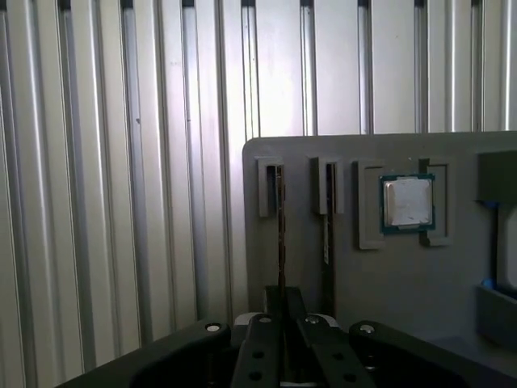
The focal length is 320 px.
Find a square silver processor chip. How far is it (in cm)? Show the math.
Position in the image: (408, 194)
Edges: (408, 177), (408, 227)
Size in pixels = 227 − 177 = 50 px
Real size ≈ 3.2 cm
Depth = focal length × real size ÷ size in pixels = 320 × 3.2 ÷ 50 = 20.5 cm
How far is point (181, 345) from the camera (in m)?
0.094
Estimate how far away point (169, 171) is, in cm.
21.5
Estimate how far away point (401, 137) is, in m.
0.211
